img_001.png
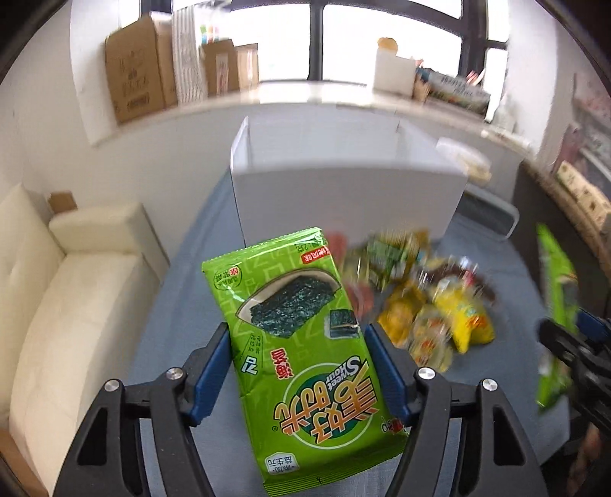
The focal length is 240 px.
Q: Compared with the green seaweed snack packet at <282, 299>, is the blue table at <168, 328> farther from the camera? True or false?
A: true
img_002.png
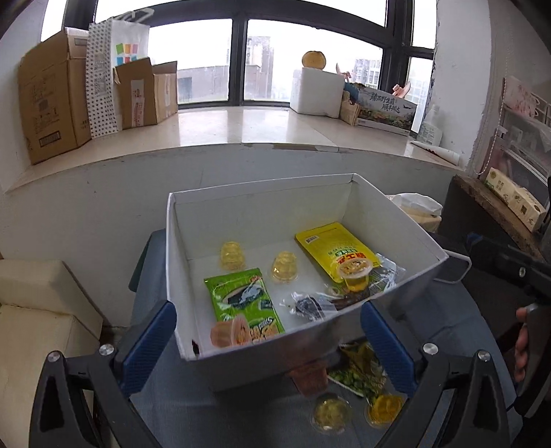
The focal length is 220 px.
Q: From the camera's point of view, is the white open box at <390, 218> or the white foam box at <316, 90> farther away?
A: the white foam box
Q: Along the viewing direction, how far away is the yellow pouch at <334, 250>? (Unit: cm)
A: 31.7 centimetres
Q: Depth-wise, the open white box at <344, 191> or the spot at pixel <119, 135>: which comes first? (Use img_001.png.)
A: the open white box at <344, 191>
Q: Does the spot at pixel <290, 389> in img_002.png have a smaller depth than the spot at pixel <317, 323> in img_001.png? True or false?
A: false
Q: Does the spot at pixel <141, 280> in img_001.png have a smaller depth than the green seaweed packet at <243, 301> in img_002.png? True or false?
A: false
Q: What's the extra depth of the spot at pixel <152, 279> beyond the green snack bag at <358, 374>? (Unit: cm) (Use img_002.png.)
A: 10.8 centimetres
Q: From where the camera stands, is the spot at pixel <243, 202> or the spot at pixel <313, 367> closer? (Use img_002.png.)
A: the spot at pixel <313, 367>
